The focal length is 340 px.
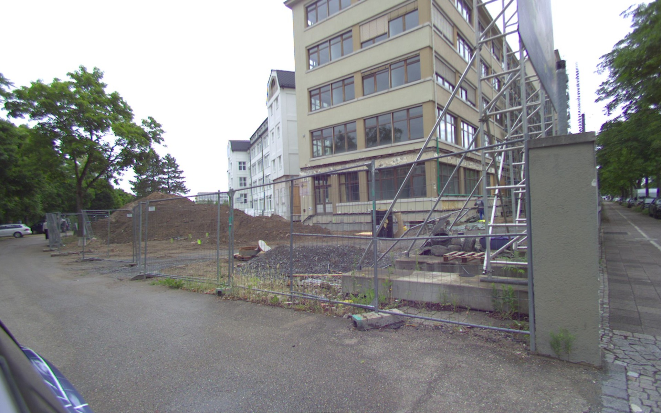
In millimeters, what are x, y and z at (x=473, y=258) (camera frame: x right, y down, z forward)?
(2971, 1033, 6873)

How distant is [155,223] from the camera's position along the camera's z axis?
23531 millimetres

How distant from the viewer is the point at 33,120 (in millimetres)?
23064

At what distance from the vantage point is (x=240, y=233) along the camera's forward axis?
21.4 m

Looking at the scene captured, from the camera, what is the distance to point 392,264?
27.9ft

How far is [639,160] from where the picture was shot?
27.9 metres

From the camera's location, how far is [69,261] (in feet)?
48.2

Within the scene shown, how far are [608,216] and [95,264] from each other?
1593 cm

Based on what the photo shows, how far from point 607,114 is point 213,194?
26.0 metres

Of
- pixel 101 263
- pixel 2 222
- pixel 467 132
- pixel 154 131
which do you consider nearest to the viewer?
pixel 101 263

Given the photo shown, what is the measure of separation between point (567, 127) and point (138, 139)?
24.8 metres

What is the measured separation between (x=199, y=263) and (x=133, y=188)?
77314 millimetres

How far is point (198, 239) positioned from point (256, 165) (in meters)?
55.6

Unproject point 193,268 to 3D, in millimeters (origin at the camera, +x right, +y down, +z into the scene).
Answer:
(-3960, 1863, 10341)

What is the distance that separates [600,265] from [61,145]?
103 feet

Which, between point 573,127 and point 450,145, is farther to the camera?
point 450,145

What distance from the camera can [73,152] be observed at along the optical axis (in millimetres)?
21093

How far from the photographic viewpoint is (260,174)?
73.0 m

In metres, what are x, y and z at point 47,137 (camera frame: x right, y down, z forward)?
(-19.82, -4.71, 24.50)

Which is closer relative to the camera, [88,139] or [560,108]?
[560,108]

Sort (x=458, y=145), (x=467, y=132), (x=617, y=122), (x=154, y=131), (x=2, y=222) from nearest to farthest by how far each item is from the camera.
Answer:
(x=617, y=122)
(x=154, y=131)
(x=458, y=145)
(x=467, y=132)
(x=2, y=222)

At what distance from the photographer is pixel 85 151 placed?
69.3ft

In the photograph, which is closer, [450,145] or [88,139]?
[88,139]
